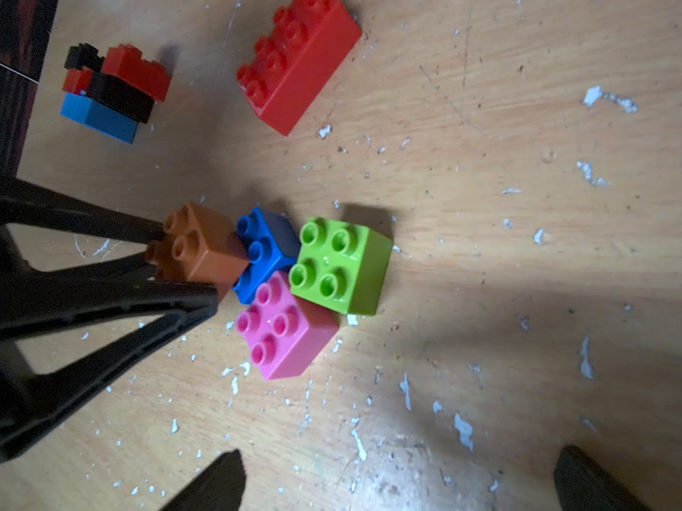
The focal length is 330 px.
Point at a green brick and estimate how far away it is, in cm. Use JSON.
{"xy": [338, 274], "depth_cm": 12.4}
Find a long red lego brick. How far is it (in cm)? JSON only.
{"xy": [312, 40], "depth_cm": 15.4}
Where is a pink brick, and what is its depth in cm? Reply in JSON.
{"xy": [286, 326], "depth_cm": 13.4}
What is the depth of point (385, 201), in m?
0.142
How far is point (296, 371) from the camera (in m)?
0.145
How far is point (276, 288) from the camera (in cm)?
13.7
